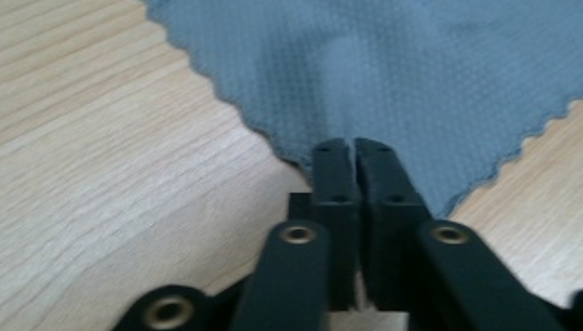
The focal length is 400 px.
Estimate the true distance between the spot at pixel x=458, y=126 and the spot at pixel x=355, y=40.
42 mm.

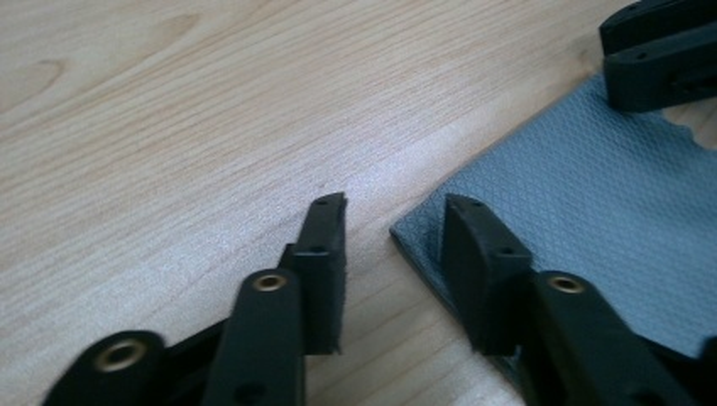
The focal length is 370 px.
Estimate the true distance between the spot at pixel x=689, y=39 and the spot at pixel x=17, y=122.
219 mm.

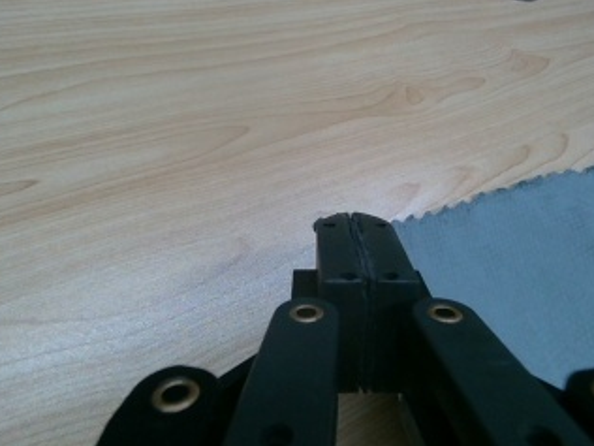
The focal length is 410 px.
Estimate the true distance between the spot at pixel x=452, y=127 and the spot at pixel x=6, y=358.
236 mm.

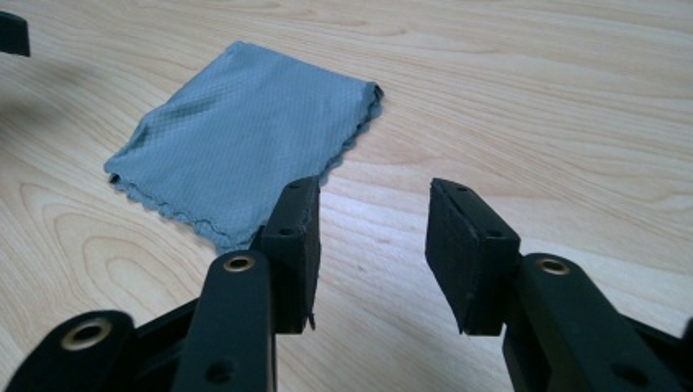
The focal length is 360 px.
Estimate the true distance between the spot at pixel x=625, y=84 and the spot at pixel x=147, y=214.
263 mm.

